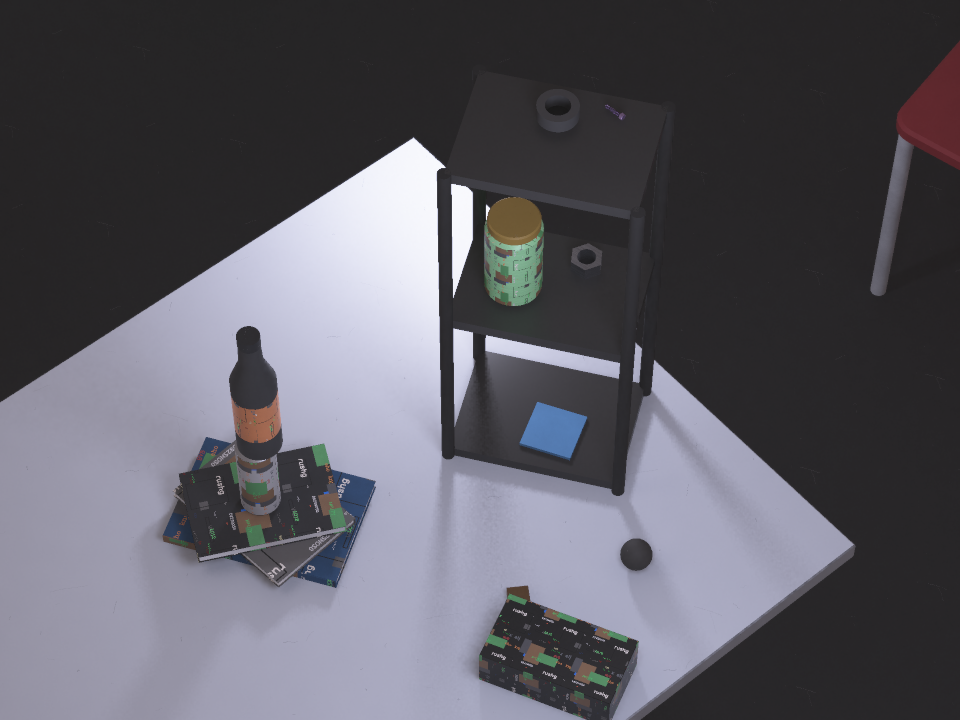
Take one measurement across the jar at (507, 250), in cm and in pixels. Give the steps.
True span ~ 7.3 cm
Endpoints: (484, 250), (542, 252)
Span in pixels = sqrt((542 - 484)**2 + (252 - 250)**2) = 58 px
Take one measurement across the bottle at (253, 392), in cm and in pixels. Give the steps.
True span ~ 5.7 cm
Endpoints: (231, 395), (277, 390)
Span in pixels = sqrt((277 - 231)**2 + (395 - 390)**2) = 46 px
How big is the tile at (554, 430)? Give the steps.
True span ~ 7.3 cm
Endpoints: (528, 423), (578, 438)
Span in pixels = sqrt((578 - 528)**2 + (438 - 423)**2) = 52 px
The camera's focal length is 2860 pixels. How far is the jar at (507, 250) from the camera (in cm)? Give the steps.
Depth = focal length * true span / span in pixels = 2860 * 7.3 / 58 = 360.0 cm
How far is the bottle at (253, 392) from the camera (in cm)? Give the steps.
Depth = focal length * true span / span in pixels = 2860 * 5.7 / 46 = 354.4 cm
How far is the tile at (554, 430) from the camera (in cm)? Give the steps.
Depth = focal length * true span / span in pixels = 2860 * 7.3 / 52 = 401.5 cm
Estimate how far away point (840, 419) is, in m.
4.951
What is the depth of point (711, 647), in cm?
372.9
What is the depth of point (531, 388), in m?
3.949
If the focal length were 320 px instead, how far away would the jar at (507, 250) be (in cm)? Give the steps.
Depth = focal length * true span / span in pixels = 320 * 7.3 / 58 = 40.3 cm
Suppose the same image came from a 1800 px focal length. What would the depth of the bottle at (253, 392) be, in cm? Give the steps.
Depth = focal length * true span / span in pixels = 1800 * 5.7 / 46 = 223.0 cm
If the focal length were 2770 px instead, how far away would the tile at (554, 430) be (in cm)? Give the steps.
Depth = focal length * true span / span in pixels = 2770 * 7.3 / 52 = 388.9 cm
